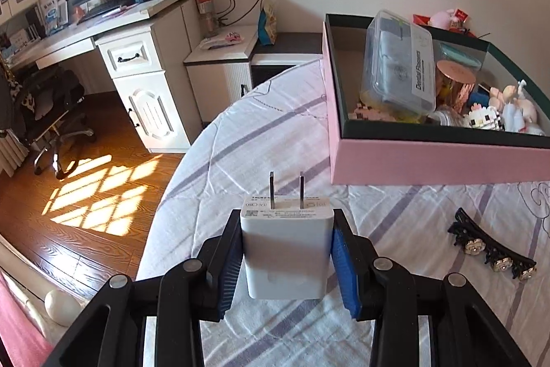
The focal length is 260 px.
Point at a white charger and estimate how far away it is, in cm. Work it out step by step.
Pixel: (286, 233)
Edge pixels: (243, 235), (332, 235)
Span in the image = 332 − 243 = 89 px
True span ≈ 3.7 cm
Distance = focal length × true span ÷ span in the image = 260 × 3.7 ÷ 89 = 10.8 cm
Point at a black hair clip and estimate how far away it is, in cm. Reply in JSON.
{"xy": [467, 232], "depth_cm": 13.6}
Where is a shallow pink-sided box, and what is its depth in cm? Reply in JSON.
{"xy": [367, 152], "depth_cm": 15.9}
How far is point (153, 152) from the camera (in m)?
1.22
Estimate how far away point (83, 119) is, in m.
1.42
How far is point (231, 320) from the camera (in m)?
0.12
